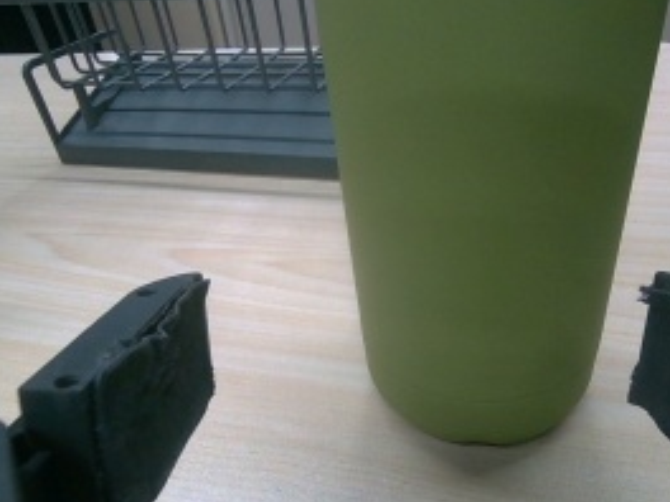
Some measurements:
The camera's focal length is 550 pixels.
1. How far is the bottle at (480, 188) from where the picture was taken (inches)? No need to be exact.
Around 4 in.
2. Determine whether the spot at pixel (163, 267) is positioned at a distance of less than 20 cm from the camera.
nope
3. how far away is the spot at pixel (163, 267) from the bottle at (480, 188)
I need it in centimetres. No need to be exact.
approx 18 cm
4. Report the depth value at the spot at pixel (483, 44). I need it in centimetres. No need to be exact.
Around 10 cm.
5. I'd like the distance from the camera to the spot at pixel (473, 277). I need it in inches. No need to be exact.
That's 5 in.
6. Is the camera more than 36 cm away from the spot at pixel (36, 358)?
nope
